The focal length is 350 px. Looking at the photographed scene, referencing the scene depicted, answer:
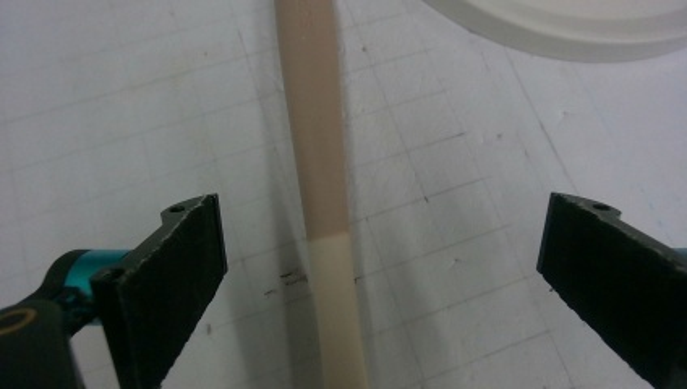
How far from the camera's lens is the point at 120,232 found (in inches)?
4.89

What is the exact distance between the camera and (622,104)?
14.2 cm

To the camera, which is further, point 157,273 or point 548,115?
point 548,115

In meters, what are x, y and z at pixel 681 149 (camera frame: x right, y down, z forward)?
(0.133, -0.017, 0.138)

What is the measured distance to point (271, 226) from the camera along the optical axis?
0.126 metres

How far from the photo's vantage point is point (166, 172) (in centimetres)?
13.0

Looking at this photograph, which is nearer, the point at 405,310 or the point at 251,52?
the point at 405,310

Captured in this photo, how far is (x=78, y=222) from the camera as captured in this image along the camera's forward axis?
0.125 m

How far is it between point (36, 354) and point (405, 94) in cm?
12.9

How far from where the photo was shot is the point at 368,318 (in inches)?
4.73

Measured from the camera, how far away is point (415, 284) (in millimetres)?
123

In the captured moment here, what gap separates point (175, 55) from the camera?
0.141 m

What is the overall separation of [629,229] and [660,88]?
118 millimetres

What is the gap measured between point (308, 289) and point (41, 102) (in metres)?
0.125

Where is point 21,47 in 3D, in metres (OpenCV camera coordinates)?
(-0.128, -0.058, 0.140)

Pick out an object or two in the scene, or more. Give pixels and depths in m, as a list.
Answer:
- handle (320, 162): 0.118 m

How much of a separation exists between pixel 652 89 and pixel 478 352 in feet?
0.422

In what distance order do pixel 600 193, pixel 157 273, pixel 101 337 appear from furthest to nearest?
pixel 600 193 → pixel 101 337 → pixel 157 273
